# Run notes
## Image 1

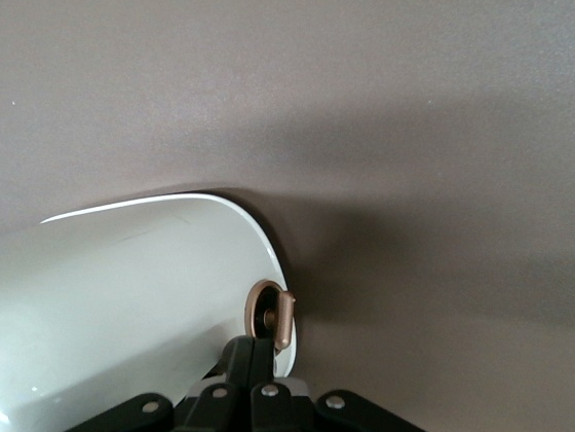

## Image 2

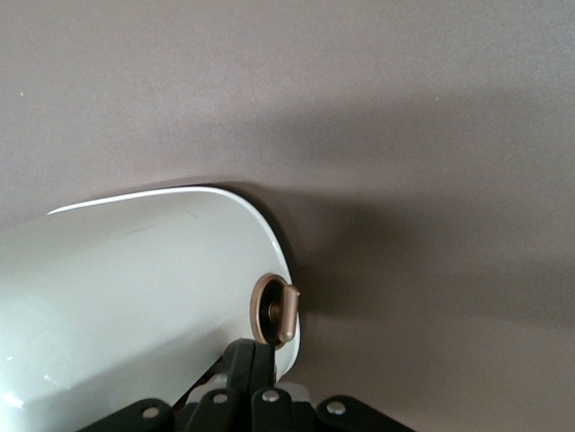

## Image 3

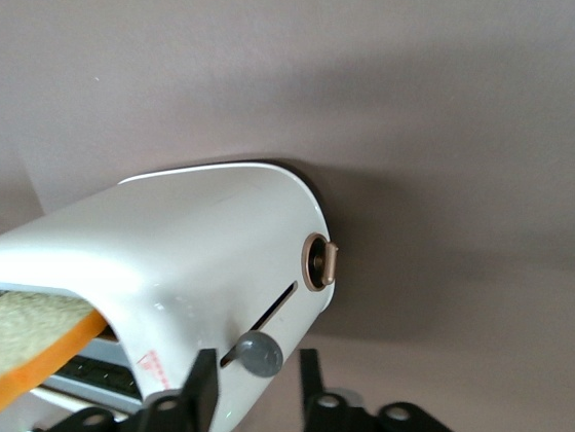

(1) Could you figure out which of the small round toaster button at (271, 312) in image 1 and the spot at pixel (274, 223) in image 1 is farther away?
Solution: The spot at pixel (274, 223) in image 1
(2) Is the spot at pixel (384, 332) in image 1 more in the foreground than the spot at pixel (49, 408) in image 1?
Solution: No
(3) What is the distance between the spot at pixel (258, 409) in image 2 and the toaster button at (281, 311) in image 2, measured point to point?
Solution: 10.7 centimetres
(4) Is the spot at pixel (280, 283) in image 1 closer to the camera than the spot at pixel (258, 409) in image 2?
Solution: No
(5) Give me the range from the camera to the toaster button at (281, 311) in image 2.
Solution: 20.6 centimetres
